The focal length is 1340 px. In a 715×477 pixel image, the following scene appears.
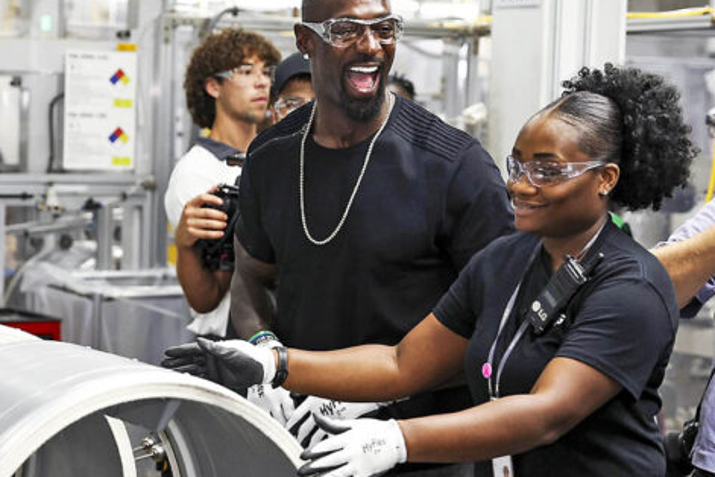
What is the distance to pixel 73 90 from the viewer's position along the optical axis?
18.5 ft

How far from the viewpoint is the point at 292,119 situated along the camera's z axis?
8.62 ft

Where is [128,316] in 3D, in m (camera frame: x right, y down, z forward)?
(-0.82, 0.28, 4.83)

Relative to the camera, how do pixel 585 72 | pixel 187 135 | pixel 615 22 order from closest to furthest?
1. pixel 585 72
2. pixel 615 22
3. pixel 187 135

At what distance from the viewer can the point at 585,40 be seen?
11.0 feet

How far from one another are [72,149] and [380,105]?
3.42 m

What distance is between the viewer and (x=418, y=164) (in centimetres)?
242

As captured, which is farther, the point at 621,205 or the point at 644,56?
the point at 644,56

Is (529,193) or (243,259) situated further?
(243,259)

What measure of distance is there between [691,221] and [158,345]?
2.64m

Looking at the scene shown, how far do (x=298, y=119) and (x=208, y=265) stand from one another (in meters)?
0.99

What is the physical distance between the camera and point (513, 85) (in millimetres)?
3461

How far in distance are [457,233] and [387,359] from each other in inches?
11.7

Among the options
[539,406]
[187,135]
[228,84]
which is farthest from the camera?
[187,135]

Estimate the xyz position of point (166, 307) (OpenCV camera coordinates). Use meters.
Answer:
(-0.69, 0.25, 4.87)

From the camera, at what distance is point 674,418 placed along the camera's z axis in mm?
4759

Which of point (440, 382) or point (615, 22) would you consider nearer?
point (440, 382)

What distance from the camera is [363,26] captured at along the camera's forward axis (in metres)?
2.43

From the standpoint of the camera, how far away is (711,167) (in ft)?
15.1

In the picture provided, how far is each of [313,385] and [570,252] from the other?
49 centimetres

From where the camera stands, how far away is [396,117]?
2.50m

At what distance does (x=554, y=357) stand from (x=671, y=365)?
3027mm

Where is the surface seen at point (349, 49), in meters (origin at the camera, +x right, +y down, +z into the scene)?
(-0.01, -0.34, 2.42)
